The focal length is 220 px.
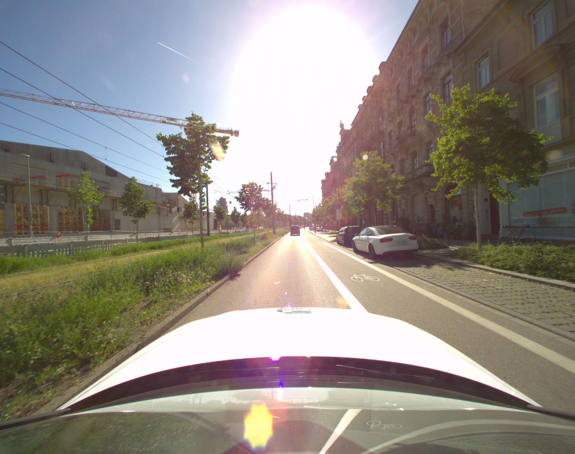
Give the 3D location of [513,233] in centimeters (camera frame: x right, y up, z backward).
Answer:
(1124, -37, -1089)

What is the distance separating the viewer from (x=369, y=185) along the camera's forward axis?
1701cm

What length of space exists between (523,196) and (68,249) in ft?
84.3

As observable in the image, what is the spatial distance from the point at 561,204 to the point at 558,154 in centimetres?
211

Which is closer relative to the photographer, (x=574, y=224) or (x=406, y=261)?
(x=406, y=261)

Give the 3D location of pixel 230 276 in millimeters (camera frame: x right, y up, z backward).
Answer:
(-1840, -1525, -6522)

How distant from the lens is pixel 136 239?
17858 mm

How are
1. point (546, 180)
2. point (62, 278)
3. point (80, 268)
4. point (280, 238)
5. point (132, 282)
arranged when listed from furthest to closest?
point (280, 238) > point (546, 180) > point (80, 268) > point (62, 278) > point (132, 282)

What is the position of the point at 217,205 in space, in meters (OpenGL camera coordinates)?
(-12.82, 3.45, -37.53)

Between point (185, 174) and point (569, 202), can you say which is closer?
point (185, 174)

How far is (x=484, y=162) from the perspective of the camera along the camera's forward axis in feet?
22.4

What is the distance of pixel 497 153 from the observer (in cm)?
665

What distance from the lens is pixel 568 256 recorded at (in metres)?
5.11

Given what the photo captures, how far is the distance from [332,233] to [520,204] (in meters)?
24.7

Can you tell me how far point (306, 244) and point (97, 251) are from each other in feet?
46.4

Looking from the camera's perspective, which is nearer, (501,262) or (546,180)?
(501,262)

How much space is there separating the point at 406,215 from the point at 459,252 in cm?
1532

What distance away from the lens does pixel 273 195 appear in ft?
107

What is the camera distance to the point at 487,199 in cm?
1309

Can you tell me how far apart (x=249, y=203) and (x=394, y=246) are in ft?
37.8

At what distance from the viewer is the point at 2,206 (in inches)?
596

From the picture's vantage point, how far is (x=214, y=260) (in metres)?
6.81

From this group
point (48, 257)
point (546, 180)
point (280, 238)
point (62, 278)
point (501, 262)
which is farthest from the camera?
point (280, 238)
